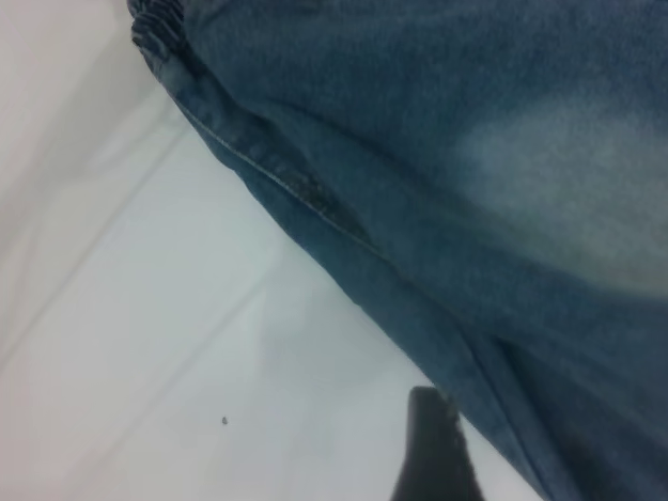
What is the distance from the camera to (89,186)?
43.3cm

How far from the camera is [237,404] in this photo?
34.2cm

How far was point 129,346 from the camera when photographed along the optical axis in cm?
37.6

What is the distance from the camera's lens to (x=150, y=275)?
388mm

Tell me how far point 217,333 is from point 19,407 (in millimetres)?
138

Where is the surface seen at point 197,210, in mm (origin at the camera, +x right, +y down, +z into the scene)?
(-82, -24, 391)

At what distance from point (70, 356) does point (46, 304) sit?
42 mm

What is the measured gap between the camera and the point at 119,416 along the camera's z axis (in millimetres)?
365

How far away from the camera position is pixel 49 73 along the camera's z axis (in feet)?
1.591

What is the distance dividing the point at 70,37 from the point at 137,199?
0.165 metres

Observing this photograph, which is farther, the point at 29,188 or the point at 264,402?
the point at 29,188

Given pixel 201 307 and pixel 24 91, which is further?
pixel 24 91

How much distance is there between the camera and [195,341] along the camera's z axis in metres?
0.362

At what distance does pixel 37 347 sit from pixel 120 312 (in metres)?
0.062

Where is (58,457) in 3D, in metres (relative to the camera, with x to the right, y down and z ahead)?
(-0.157, 0.118, 0.371)

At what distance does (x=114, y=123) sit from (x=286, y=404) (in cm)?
23.4

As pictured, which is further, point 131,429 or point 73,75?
point 73,75

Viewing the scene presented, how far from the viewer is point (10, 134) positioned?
47.9 cm

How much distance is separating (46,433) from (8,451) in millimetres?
29

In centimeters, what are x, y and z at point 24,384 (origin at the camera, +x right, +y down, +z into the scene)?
(-18.8, 8.1, 39.7)

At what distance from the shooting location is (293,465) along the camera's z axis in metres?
0.323
